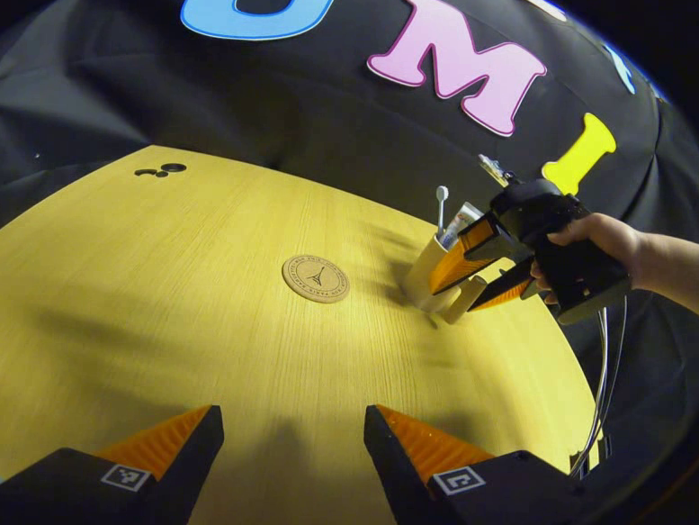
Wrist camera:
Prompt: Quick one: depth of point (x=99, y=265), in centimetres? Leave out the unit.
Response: 22.5

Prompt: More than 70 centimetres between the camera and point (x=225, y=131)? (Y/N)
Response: N

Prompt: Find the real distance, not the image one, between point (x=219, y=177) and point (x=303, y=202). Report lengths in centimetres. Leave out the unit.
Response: 17.8

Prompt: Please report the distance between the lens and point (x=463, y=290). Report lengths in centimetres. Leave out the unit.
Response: 35.4

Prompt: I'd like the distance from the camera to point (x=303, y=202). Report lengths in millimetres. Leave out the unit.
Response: 542

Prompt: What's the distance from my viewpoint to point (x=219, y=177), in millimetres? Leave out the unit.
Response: 508

